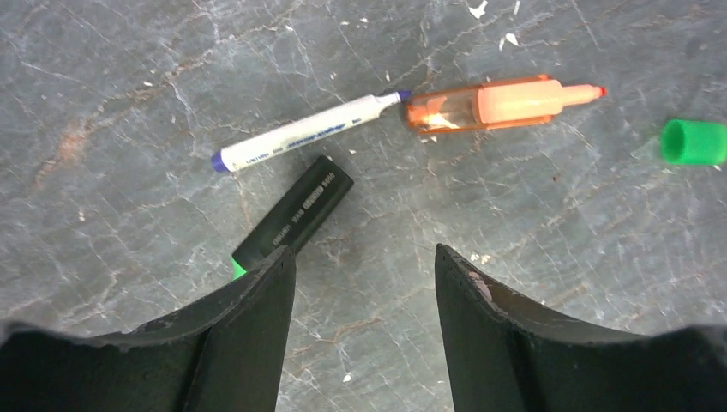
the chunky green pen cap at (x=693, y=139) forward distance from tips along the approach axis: 0.085 m
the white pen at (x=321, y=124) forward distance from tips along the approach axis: 0.078 m
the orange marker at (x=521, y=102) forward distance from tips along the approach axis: 0.092 m
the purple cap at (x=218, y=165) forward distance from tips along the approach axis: 0.059 m
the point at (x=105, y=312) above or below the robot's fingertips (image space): below
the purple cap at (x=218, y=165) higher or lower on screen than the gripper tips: higher
